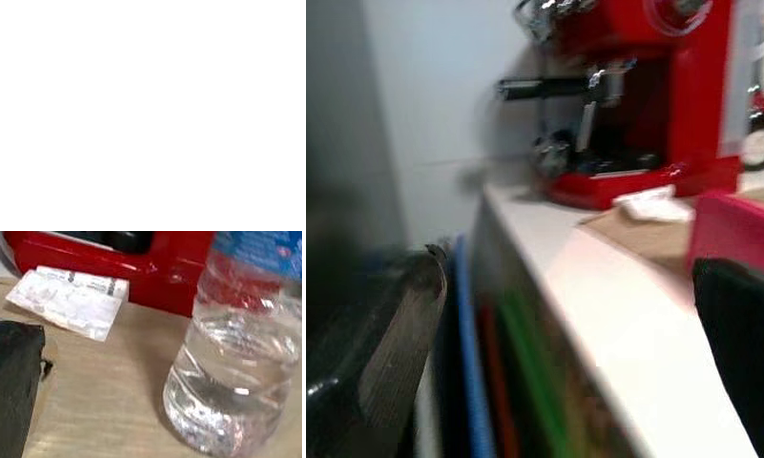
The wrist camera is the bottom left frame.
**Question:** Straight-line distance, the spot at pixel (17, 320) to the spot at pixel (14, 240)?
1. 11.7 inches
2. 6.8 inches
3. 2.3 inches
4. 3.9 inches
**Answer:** 4

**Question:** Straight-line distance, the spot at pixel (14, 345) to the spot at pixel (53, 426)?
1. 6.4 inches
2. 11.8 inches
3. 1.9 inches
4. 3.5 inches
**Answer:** 1

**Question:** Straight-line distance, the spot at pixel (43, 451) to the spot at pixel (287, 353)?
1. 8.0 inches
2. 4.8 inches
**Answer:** 2

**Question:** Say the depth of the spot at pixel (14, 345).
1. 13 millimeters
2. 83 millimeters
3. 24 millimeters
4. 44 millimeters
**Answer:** 2

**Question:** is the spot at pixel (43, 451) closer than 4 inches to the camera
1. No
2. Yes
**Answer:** 1

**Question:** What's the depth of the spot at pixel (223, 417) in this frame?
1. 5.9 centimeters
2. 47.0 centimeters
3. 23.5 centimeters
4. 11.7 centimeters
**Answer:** 3

